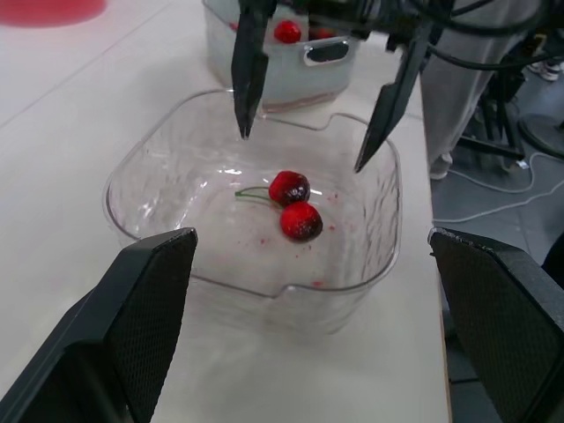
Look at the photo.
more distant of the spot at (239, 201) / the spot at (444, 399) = The spot at (239, 201)
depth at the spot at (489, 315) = 7.3 cm
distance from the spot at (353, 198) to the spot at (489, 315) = 23.6 cm
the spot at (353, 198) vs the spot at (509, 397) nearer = The spot at (509, 397)
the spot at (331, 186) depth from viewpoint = 31.2 cm
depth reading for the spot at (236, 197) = 28.8 cm
